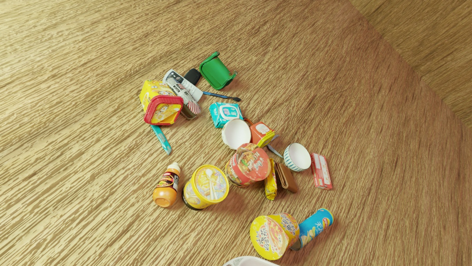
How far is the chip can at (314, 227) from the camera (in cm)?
121.0
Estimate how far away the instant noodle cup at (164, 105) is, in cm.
109.4
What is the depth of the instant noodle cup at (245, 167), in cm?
116.0
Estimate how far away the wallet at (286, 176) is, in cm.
126.0
